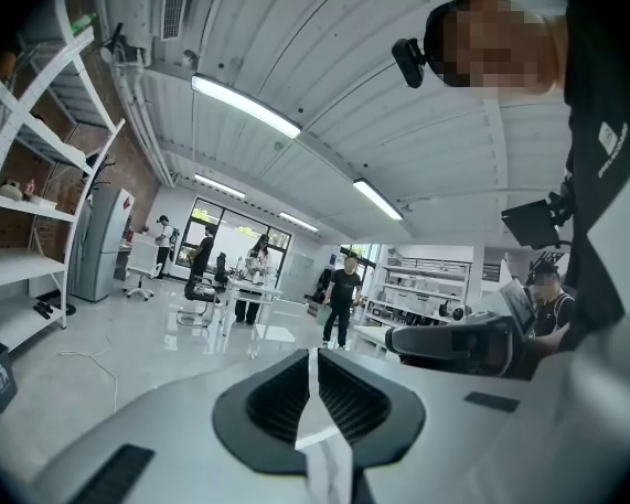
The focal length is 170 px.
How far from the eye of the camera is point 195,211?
437.5 centimetres

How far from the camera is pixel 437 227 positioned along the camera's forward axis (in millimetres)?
2996

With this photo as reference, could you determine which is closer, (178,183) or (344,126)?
(344,126)

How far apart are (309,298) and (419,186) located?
4357mm

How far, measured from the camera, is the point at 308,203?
12.945 ft

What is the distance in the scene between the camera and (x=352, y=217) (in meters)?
4.04

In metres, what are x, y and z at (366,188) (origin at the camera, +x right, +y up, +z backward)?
(0.689, 0.863, -2.125)

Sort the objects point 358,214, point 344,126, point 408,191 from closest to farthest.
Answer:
point 344,126, point 408,191, point 358,214

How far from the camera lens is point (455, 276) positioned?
2.40 meters

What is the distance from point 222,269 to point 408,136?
4.91 m

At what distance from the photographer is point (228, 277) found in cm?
242.3

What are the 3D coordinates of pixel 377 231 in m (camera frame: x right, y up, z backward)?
(1.687, 0.579, -4.334)

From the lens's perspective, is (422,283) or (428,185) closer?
(428,185)

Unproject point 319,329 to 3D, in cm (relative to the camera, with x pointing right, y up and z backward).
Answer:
(10.6, -180.6, -364.4)

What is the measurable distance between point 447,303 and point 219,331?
3774mm

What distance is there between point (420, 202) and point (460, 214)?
2.505 feet

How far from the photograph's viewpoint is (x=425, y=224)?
3083mm

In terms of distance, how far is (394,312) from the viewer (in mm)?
3361

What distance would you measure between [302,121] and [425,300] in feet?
10.97

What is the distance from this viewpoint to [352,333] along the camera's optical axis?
3.74 metres

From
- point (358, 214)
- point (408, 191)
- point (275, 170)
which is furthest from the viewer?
point (358, 214)

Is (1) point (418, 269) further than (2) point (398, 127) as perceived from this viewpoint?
Yes

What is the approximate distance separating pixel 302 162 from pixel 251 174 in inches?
52.98
